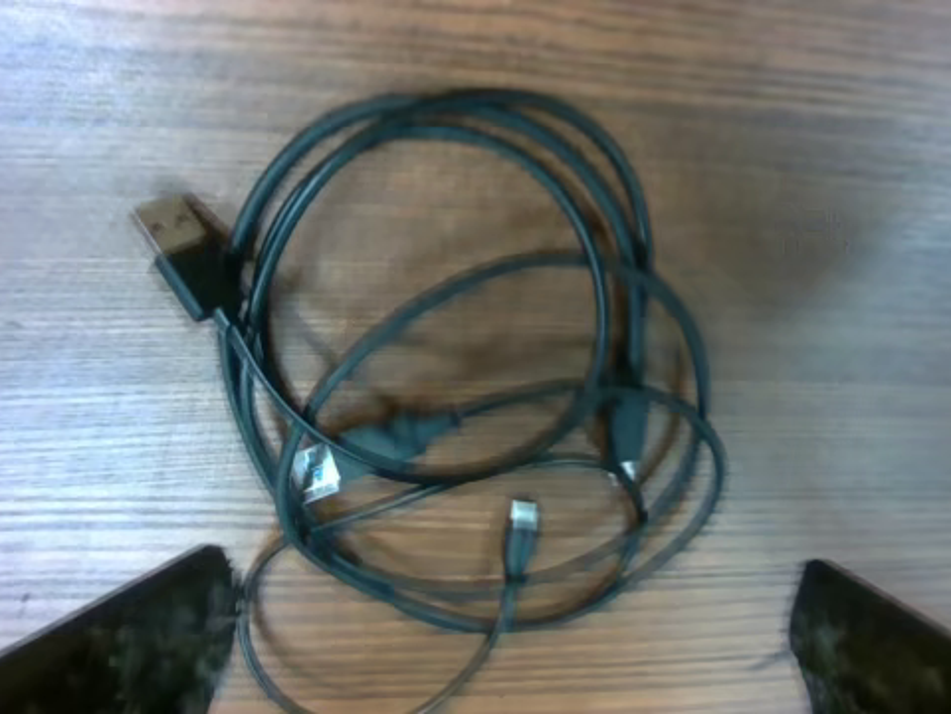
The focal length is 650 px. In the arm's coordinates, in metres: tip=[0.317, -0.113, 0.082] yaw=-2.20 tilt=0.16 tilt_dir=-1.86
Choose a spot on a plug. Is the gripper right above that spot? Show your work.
Plug: pixel (185, 231)
Going straight down, the gripper lands at: (468, 346)
Offset right in the image ~ -0.068 m
Offset up in the image ~ 0.036 m
Image right, in the arm's axes = (cos(yaw), sin(yaw)) = (cos(-2.20), sin(-2.20)) = (-0.589, -0.808)
Image up, in the arm's axes = (-sin(yaw), cos(yaw)) = (0.808, -0.589)
Move = offset right * image right + offset up * image up = -0.068 * (-0.589, -0.808) + 0.036 * (0.808, -0.589) = (0.069, 0.034) m
Goal = tip + move = (0.317, -0.113) + (0.069, 0.034) = (0.386, -0.079) m
Distance to move = sqrt(0.069**2 + 0.034**2) = 0.077 m
Lined up (within 0.02 m)? 0.077 >= 0.02, so no
